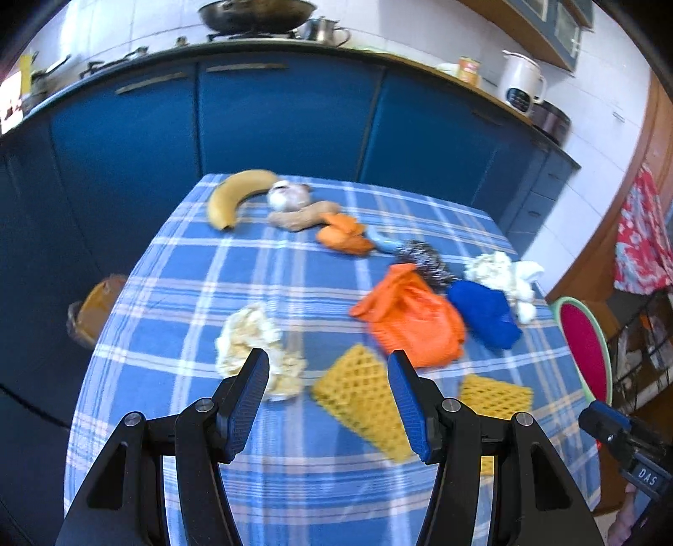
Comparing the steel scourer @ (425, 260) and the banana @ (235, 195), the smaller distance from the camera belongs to the steel scourer.
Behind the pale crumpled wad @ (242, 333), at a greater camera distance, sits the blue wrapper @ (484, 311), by 0.055 meters.
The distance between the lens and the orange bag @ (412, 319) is 0.209 meters.
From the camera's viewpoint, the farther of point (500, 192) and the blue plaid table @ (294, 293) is point (500, 192).
